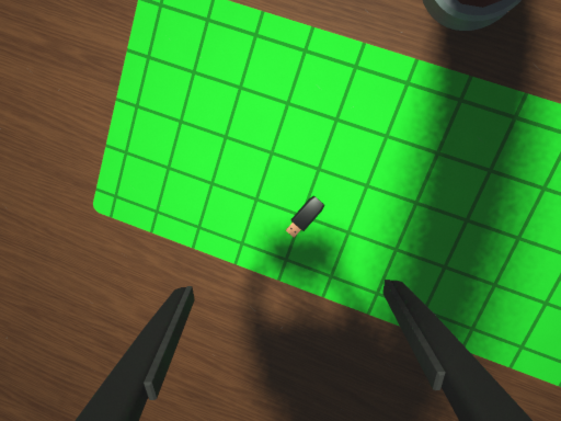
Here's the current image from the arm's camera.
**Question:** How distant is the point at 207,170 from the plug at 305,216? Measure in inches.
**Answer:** 4.6 inches

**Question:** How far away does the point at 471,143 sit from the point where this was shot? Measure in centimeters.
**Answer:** 27.6 centimeters

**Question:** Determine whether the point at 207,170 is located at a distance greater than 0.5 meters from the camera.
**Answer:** no

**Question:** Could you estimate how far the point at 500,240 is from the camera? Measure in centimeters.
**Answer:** 28.5 centimeters

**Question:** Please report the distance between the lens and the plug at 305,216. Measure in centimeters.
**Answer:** 29.6 centimeters

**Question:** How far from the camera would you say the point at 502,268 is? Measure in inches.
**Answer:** 11.4 inches

